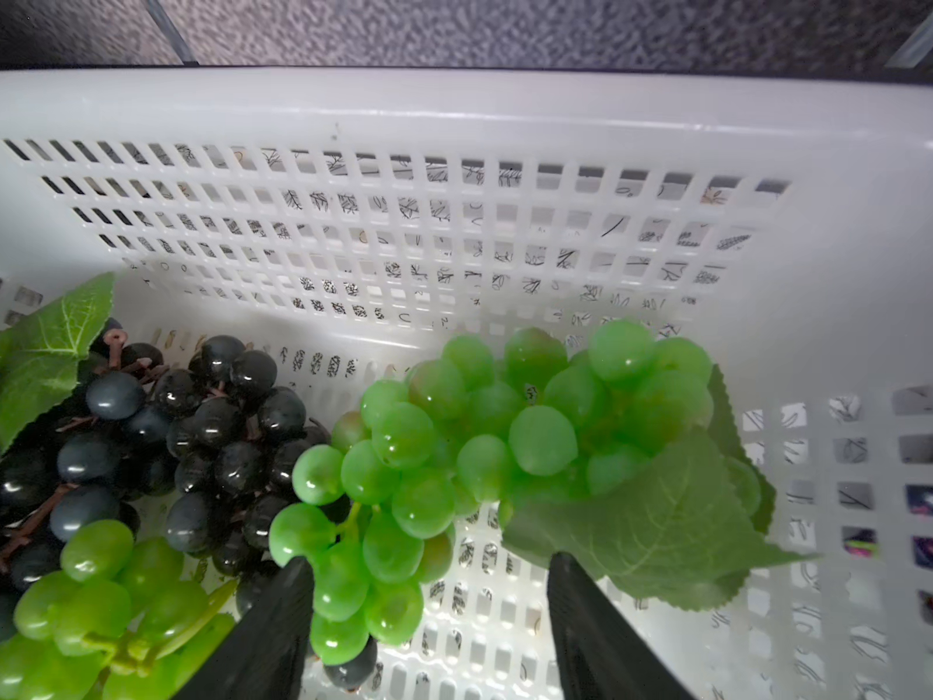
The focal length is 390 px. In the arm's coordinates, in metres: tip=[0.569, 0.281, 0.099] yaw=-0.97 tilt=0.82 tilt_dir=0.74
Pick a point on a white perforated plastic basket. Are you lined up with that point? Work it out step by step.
White perforated plastic basket: at (336, 214)
Where the gripper would land if lowered vertically: (441, 560)
Offset right in the image ≈ -0.033 m
Offset up in the image ≈ 0.104 m
Image right, in the arm's axes = (cos(yaw), sin(yaw)) = (cos(-0.97), sin(-0.97)) = (0.565, -0.825)
Image up, in the arm's axes = (-sin(yaw), cos(yaw)) = (0.825, 0.565)
Move = offset right × image right + offset up × image up = -0.033 × (0.565, -0.825) + 0.104 × (0.825, 0.565) = (0.067, 0.086) m
Goal = tip + move = (0.569, 0.281) + (0.067, 0.086) = (0.636, 0.367) m
Distance to move = √(0.067² + 0.086²) = 0.109 m
Lined up (within 0.02 m)? 0.109 ≥ 0.02, so no
